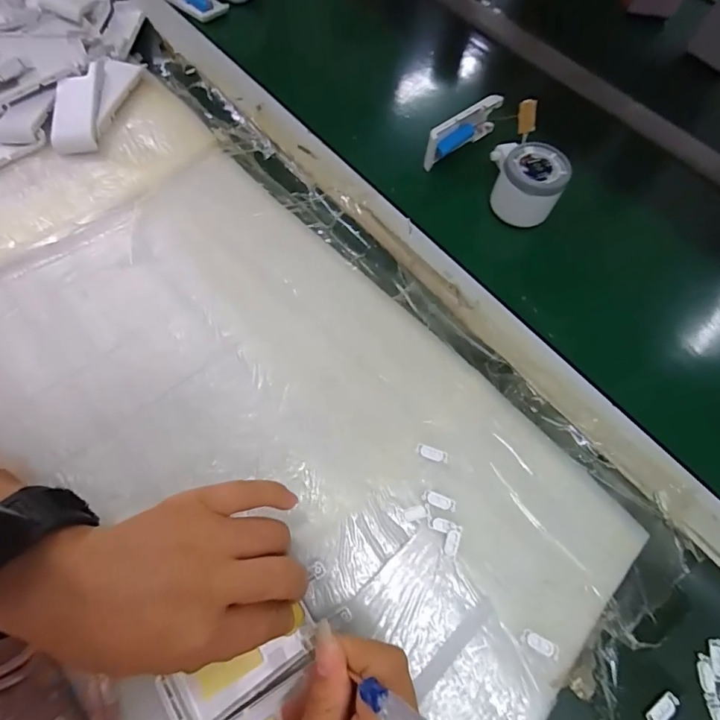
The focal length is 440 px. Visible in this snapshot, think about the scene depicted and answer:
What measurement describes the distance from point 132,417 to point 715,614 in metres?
0.419

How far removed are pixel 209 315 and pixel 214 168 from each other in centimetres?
16.1

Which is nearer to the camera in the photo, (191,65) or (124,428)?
(124,428)

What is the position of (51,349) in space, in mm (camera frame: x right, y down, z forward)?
(-234, -8, 335)

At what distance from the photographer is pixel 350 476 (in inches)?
12.13

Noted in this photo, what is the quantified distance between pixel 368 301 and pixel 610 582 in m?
0.264

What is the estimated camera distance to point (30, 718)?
0.685 feet

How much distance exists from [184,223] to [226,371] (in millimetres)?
157

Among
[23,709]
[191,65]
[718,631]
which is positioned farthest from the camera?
[191,65]

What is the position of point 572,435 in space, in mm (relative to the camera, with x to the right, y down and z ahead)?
(159, 56, 329)

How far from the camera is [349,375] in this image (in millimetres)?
342

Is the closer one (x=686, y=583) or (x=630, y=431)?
(x=686, y=583)

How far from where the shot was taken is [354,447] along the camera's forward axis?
319 mm

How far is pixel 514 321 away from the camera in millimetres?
377

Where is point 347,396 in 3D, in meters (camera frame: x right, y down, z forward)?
(-0.009, 0.027, 0.335)

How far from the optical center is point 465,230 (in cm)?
46.5

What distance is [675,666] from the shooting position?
27.8 cm

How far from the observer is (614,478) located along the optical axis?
0.318m

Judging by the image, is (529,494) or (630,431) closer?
(529,494)

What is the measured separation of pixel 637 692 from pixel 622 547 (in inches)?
3.25

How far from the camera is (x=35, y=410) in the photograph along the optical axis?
0.309 m

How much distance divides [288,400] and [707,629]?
0.318 meters

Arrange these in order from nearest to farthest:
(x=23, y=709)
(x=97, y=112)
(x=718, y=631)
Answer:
(x=23, y=709)
(x=718, y=631)
(x=97, y=112)
